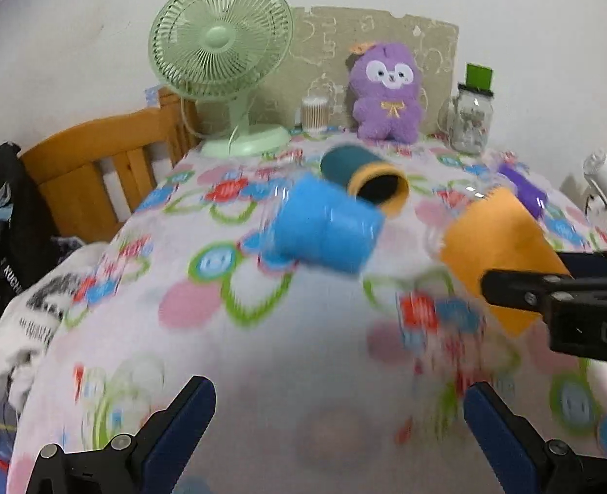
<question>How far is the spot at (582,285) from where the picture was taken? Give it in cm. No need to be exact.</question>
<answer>Roughly 8 cm from the viewpoint.</answer>
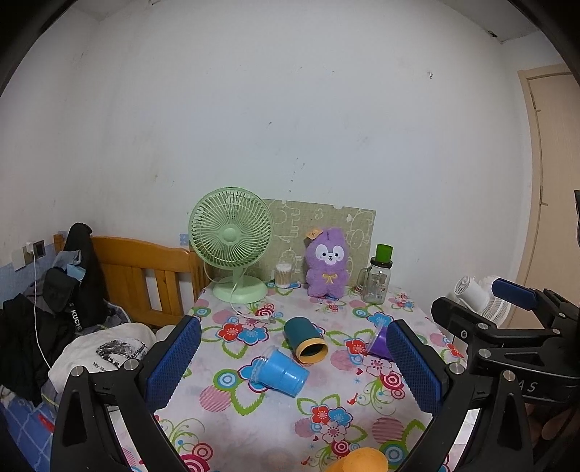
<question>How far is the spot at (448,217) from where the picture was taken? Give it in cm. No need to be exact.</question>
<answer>Roughly 76 cm from the viewpoint.</answer>
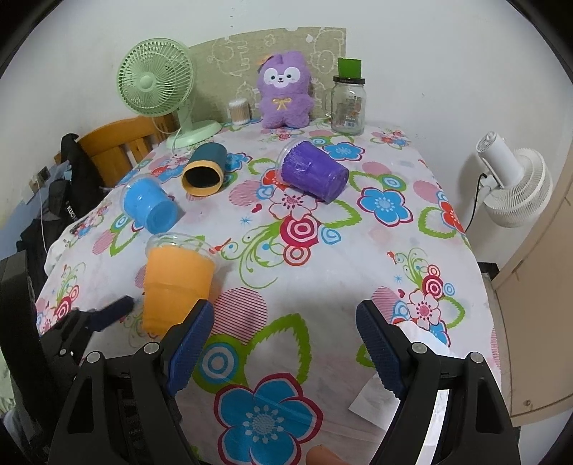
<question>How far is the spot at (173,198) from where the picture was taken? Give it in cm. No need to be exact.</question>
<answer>Roughly 34 cm from the viewpoint.</answer>
